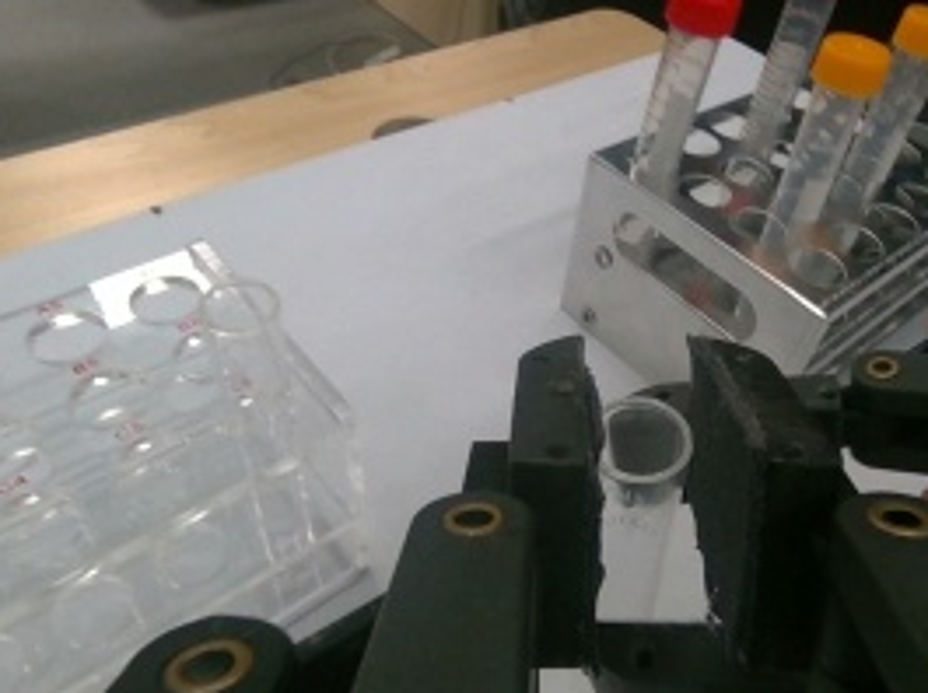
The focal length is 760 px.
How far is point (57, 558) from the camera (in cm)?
14.8
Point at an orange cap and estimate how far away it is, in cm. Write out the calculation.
Location: (852, 68)
Opposite edges: (821, 52), (883, 76)
Span in the image = √((883 - 821)² + (76 - 52)²) = 66 px
True span ≈ 1.9 cm
Distance = focal length · true span / span in the image = 760 · 1.9 / 66 = 21.9 cm
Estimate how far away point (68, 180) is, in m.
0.364
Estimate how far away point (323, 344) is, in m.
0.289
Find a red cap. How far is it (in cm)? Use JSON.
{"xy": [702, 12], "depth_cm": 22.3}
